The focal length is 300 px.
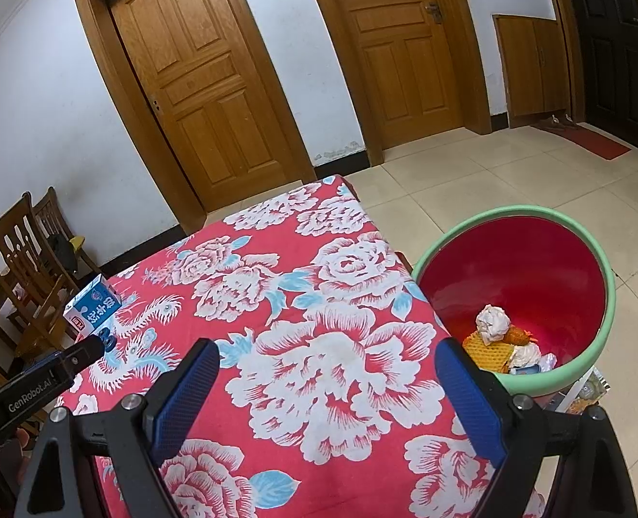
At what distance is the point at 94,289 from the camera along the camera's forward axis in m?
0.40

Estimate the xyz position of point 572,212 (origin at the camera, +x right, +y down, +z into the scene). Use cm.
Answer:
(111.4, -20.6, 93.6)

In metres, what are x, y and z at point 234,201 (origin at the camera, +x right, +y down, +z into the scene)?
(-0.631, -0.432, 2.127)

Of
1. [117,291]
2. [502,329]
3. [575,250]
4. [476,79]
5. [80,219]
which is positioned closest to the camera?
[575,250]

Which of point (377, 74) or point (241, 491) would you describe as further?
point (377, 74)

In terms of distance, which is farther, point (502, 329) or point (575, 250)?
point (502, 329)

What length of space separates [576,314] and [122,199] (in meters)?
2.29

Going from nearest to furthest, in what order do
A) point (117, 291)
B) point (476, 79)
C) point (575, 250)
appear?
point (575, 250) < point (117, 291) < point (476, 79)

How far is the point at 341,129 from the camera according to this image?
1.69 meters

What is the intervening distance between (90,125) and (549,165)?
9.282 feet

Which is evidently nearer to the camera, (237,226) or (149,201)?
(237,226)

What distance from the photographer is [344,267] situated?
0.32m

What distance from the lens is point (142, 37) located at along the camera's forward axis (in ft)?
4.25

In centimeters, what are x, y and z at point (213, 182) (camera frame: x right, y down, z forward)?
(-77.3, -55.9, 203.3)

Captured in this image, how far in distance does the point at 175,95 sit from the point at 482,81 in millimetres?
2090

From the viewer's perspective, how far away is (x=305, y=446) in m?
0.18

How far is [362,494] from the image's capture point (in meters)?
0.14

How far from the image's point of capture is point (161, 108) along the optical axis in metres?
1.65

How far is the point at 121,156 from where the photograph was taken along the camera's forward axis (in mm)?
1536

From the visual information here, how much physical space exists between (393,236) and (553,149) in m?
1.32

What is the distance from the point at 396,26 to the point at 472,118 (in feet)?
2.83

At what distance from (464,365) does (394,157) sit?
6.408 feet

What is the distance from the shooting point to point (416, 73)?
169.7cm
